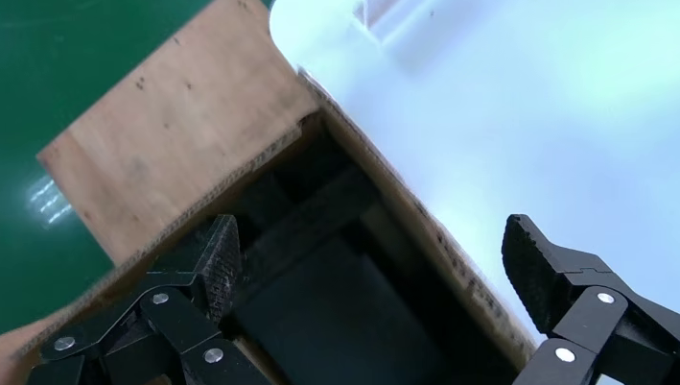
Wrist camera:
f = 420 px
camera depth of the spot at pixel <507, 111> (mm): 405
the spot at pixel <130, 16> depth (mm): 491
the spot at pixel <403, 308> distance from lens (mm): 462
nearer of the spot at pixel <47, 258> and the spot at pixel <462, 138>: spot at pixel <462, 138>
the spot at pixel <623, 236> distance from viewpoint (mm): 420
